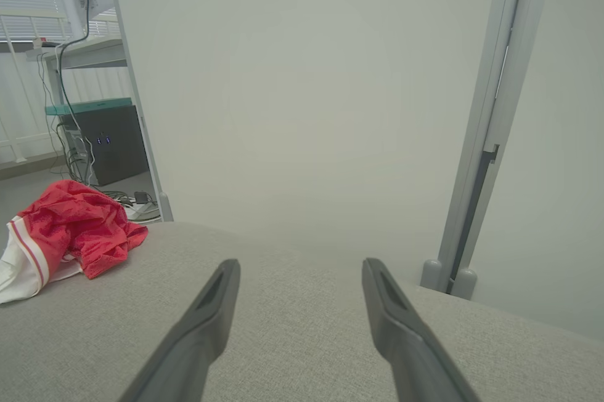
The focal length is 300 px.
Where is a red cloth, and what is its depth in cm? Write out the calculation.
Location: (79, 226)
Endpoints: (54, 183), (103, 272)
Size in pixels = sqrt((103 - 54)**2 + (272 - 183)**2) = 102 px
Real size ~ 14.4 cm
Distance = focal length * real size / size in pixels = 300 * 14.4 / 102 = 42.4 cm
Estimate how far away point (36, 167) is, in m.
2.407
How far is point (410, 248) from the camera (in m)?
0.712
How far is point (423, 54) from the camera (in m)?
0.539
